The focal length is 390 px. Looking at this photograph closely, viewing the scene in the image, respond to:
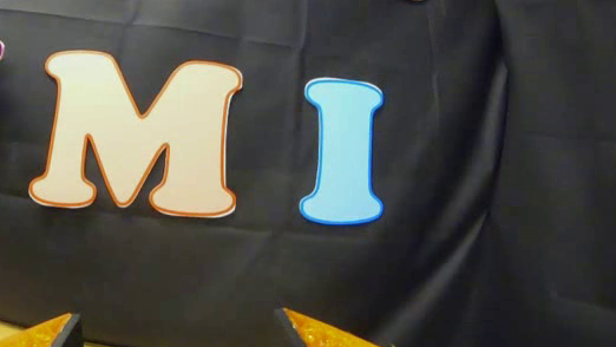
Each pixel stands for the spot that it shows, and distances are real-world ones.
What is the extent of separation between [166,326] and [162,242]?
197 mm

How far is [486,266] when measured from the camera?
91.8 centimetres

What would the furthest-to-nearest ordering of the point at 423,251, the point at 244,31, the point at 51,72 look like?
the point at 423,251 → the point at 244,31 → the point at 51,72

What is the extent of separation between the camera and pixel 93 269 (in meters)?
0.58

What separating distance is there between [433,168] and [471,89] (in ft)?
0.86

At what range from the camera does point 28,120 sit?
20.25 inches

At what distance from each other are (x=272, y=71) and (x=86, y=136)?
0.37m

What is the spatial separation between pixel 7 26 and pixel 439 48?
3.150 feet

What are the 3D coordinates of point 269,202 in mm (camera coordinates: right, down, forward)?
(-69, 60, 689)

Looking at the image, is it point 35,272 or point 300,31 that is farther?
point 300,31

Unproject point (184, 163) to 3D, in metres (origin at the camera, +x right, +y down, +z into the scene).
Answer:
(-0.213, -0.019, 0.630)

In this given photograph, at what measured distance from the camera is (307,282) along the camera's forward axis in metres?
0.72

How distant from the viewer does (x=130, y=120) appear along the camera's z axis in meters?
0.59

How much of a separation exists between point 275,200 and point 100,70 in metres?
0.42

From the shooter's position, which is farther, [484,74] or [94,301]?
[484,74]

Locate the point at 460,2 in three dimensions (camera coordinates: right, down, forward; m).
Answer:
(0.470, -0.502, 0.898)

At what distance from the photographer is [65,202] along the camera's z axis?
544 mm

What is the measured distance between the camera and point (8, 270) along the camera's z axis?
0.52 m

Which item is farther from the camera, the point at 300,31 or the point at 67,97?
the point at 300,31

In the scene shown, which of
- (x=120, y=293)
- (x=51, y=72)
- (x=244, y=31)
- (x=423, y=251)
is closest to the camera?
(x=51, y=72)

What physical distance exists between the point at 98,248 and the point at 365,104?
606mm

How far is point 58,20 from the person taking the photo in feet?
1.74

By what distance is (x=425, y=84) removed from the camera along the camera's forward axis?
831 mm
